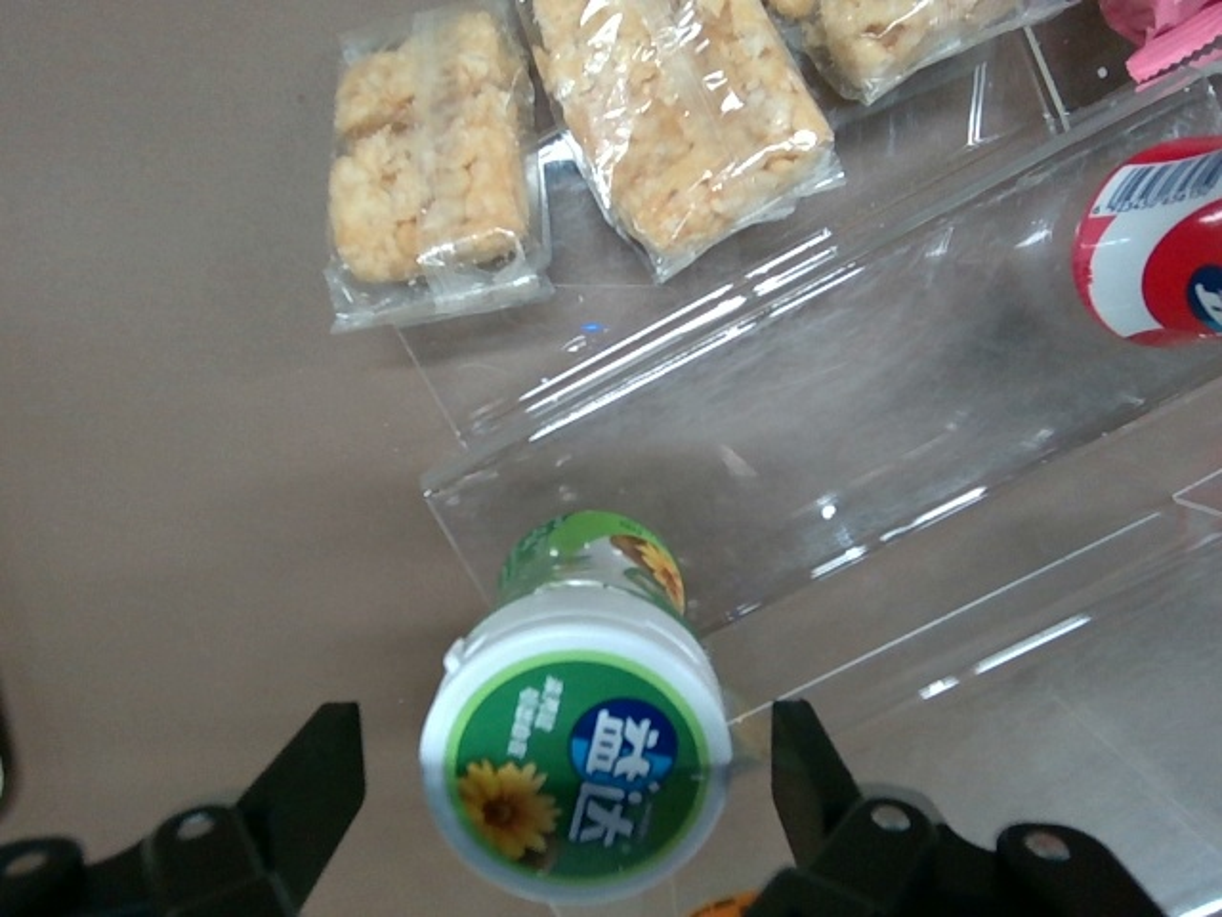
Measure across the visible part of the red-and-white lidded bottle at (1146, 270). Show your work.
True size: about 4.7 cm
Opposite edges: (1146, 149), (1146, 342)
Apparent size = 342 - 149 = 193 px
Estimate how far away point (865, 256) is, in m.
0.272
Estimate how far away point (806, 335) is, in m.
0.281
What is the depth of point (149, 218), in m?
0.277
